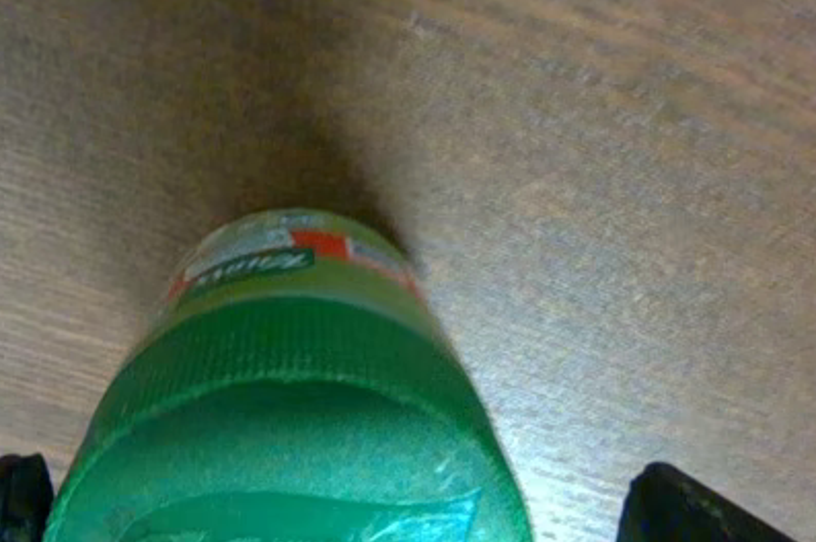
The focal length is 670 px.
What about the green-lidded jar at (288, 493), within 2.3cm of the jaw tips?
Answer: Yes
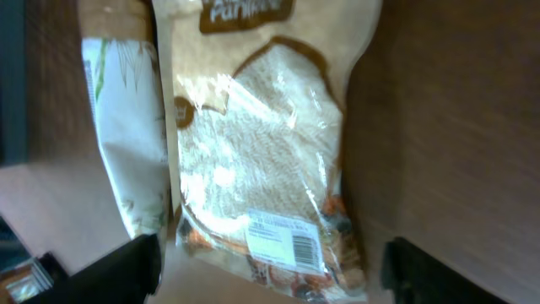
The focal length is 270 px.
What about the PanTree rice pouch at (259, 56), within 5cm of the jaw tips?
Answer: No
